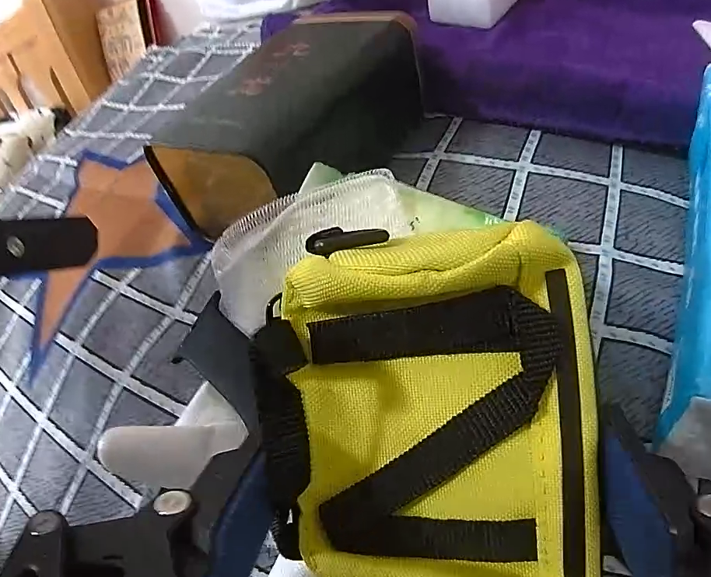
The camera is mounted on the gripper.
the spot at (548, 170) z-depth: 7.9 inches
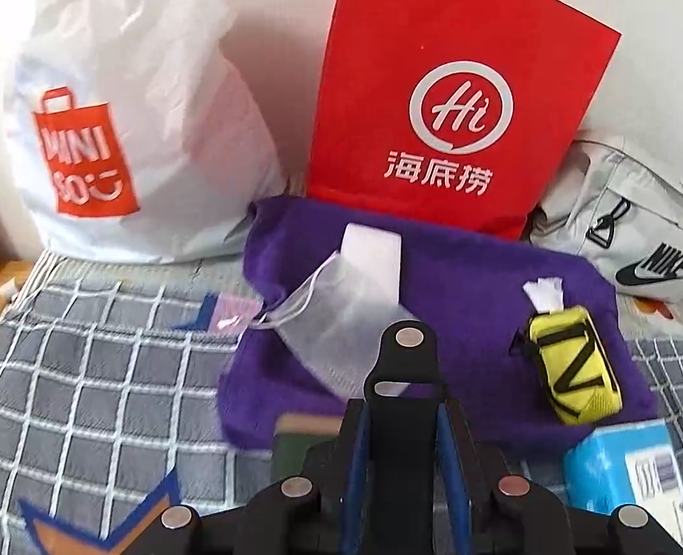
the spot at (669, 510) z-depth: 6.7 inches
